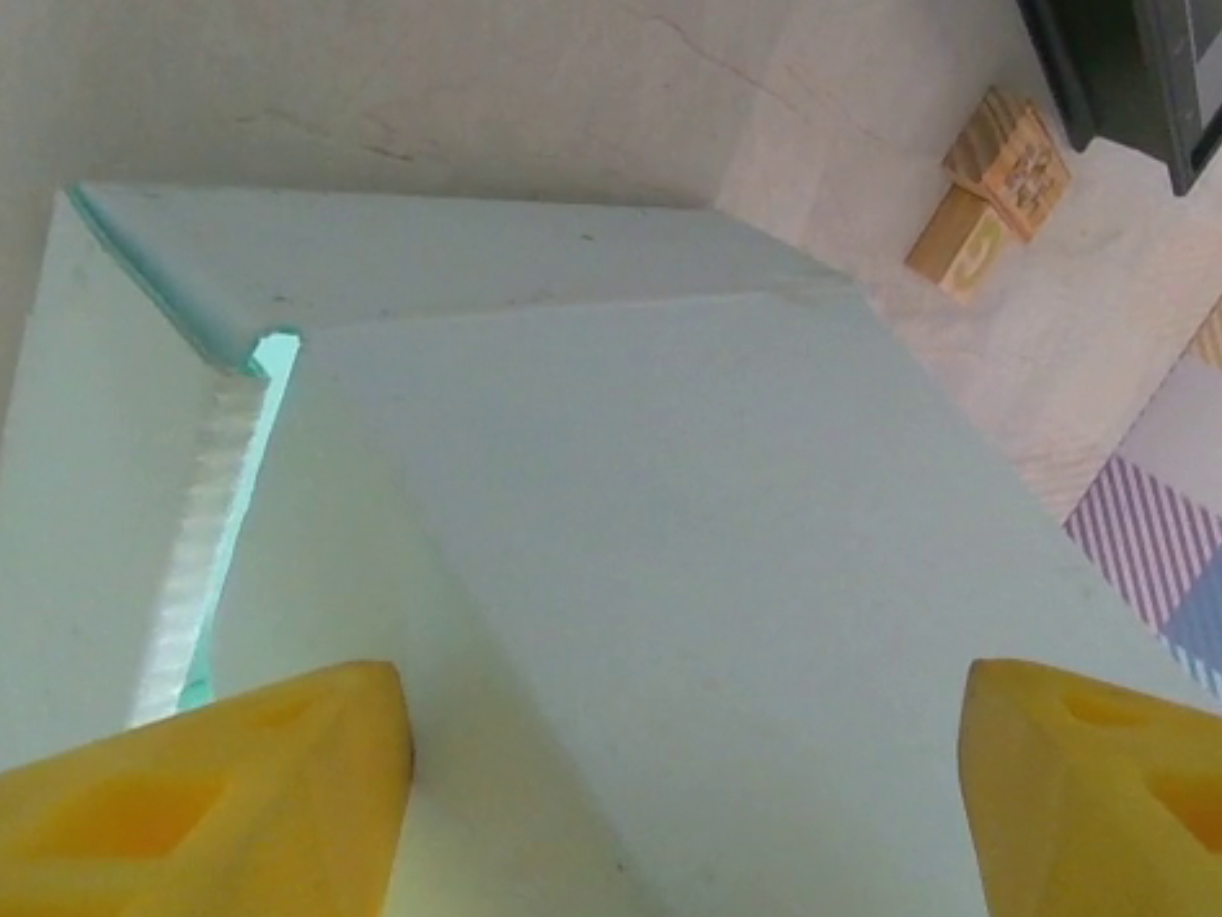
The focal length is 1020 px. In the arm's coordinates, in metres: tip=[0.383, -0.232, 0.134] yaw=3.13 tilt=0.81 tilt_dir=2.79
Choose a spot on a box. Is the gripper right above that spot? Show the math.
Box: pixel (639, 455)
Where the gripper would land: (580, 618)
Error right in the picture ≈ 0.026 m
Error up in the picture ≈ -0.011 m, after correcting for the viewing angle (in raw pixels, the point is above the landing spot)
Picture right, in the arm's axes = (cos(yaw), sin(yaw)) = (cos(3.13), sin(3.13)) = (-1.000, 0.012)
Picture up, in the arm's axes = (-sin(yaw), cos(yaw)) = (-0.012, -1.000)
Move = error right × picture right + error up × picture up = 0.026 × (-1.000, 0.012) + (-0.011) × (-0.012, -1.000) = (-0.026, 0.011) m
Target = tip + move = (0.383, -0.232) + (-0.026, 0.011) = (0.357, -0.221) m
Length of the move = √((-0.026)² + 0.011²) = 0.028 m
Lined up (within 0.02 m)? 0.028 ≥ 0.02, so no
